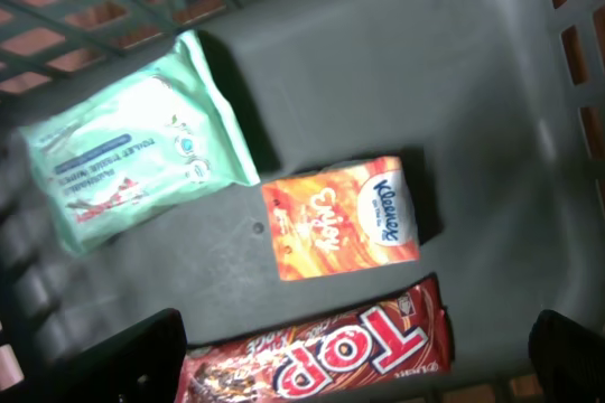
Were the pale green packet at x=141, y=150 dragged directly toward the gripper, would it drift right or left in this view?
right
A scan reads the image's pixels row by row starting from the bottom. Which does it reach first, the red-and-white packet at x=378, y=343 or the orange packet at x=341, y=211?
the red-and-white packet
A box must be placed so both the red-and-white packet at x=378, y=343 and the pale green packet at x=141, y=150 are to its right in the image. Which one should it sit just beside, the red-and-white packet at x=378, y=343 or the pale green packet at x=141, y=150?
the pale green packet
